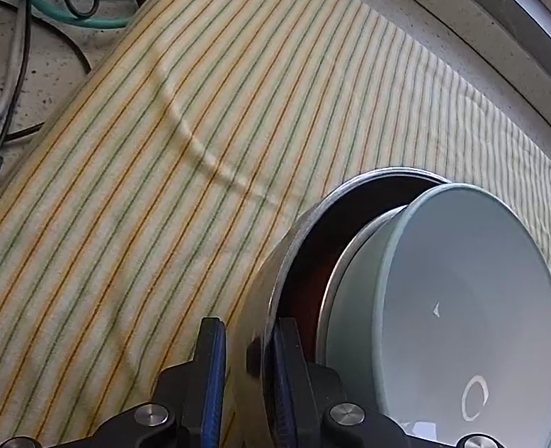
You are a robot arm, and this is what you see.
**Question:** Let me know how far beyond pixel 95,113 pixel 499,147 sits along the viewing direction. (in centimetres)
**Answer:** ~16.0cm

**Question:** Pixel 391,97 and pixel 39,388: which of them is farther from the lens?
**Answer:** Pixel 391,97

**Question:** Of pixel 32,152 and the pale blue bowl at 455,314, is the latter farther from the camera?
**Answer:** No

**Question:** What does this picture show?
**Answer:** A dark gripper is at the rim of a shiny metal bowl that has a pale blue-grey round dish in it, on a striped cloth.

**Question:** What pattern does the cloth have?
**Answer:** It has narrow stripes in cream, tan and grey-green tones.

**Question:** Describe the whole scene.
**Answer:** A striped cloth covers most of the surface, and a metal bowl with a pale round dish inside it is on the right. Two dark gripper fingers reach up from the bottom edge, one on each side of the metal bowl's rim. Some cables are visible in the top left corner.

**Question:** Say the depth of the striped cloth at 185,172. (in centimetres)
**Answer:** ~19.9cm

